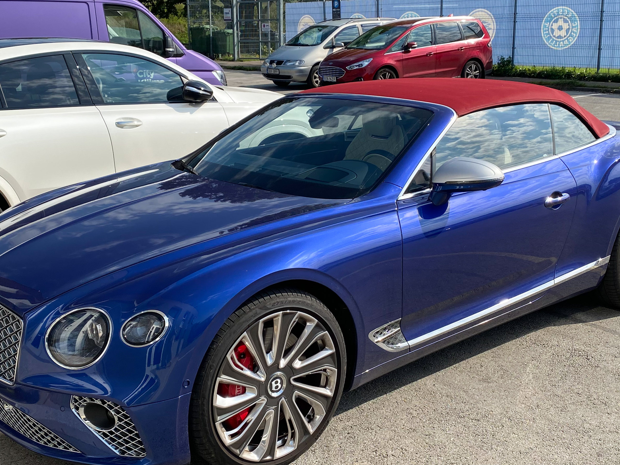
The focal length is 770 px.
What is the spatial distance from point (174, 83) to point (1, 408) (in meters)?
3.84

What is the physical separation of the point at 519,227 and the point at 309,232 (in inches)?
51.3

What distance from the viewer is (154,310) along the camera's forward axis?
8.84 feet

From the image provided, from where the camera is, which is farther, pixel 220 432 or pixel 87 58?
pixel 87 58

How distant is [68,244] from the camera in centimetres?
312

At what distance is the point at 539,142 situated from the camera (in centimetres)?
421

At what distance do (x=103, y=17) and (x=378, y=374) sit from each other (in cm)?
748

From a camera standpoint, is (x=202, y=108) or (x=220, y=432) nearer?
(x=220, y=432)

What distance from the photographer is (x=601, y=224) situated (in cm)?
436

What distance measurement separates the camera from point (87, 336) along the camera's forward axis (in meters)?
2.70

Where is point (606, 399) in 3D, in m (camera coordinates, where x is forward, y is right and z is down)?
(3.68, 1.38, 0.78)

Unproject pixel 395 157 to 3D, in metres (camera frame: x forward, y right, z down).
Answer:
(3.61, 0.40, -0.35)

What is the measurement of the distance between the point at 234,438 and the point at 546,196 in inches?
82.3

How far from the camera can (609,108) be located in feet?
46.6

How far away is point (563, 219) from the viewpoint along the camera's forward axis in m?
4.11

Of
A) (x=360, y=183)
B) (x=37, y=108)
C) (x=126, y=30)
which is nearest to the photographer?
(x=360, y=183)

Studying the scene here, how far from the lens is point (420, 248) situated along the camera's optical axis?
344cm

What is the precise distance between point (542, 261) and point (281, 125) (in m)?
1.56

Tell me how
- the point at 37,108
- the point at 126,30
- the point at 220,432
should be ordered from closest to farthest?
the point at 220,432 → the point at 37,108 → the point at 126,30

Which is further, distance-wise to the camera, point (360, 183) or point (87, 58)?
point (87, 58)

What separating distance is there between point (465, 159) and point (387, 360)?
968 millimetres

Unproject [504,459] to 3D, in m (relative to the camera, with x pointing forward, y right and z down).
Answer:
(3.19, 0.78, 0.91)

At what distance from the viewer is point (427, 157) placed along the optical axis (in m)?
3.63
